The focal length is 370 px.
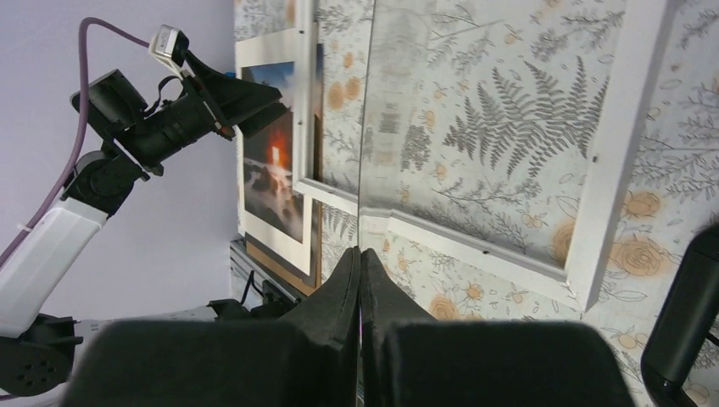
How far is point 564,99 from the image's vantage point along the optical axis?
0.292m

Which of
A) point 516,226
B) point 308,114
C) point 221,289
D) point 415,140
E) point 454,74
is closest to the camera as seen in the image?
point 516,226

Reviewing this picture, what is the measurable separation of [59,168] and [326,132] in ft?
1.762

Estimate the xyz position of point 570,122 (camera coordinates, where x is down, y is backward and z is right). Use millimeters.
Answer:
(-68, -292, 166)

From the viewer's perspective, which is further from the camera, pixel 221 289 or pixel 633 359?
pixel 221 289

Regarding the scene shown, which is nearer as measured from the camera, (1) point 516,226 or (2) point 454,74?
(1) point 516,226

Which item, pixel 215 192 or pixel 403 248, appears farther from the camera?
pixel 215 192

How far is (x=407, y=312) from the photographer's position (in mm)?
81

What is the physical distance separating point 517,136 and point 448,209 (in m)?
0.105

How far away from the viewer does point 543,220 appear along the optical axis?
31.9cm

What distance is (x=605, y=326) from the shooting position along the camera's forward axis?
291mm

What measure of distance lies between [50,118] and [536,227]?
81.5 cm

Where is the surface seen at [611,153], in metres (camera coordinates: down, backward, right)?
(-0.038, -0.251, 0.172)

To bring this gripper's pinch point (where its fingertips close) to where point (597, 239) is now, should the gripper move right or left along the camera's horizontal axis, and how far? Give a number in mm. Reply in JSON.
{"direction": "right", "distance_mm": 172}

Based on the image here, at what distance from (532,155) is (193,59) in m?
0.391

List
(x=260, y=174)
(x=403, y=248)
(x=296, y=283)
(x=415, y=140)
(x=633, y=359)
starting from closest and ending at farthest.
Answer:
(x=633, y=359), (x=415, y=140), (x=403, y=248), (x=296, y=283), (x=260, y=174)

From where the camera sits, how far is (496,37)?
33.0 cm

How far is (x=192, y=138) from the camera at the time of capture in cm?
49.1

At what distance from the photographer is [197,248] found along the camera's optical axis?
0.896 metres

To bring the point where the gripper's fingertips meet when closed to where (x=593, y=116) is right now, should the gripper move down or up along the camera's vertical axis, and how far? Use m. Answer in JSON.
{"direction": "up", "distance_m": 0.088}

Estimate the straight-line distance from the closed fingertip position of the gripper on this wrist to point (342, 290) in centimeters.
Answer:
5.5

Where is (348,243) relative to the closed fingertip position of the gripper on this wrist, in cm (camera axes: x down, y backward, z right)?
(3.5, -39.5, -2.0)

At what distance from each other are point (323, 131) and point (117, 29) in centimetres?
47.4

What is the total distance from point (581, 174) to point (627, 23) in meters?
0.108

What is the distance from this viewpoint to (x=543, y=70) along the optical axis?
0.993ft

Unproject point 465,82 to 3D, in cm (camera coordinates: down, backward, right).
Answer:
(-12.3, -36.0, 10.1)

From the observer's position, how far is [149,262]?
831mm
